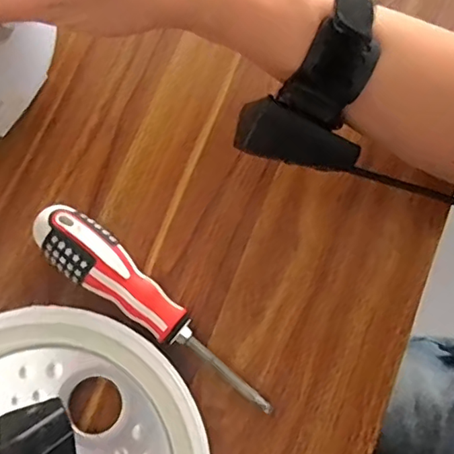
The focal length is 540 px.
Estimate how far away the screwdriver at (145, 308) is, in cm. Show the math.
Edges: (35, 218), (272, 408)
Physical span across the view ≈ 19.0 cm
Span in pixels = √((272 − 35)² + (408 − 218)²) = 304 px
Depth = focal length × physical span / span in pixels = 540 × 19.0 / 304 = 33.8 cm
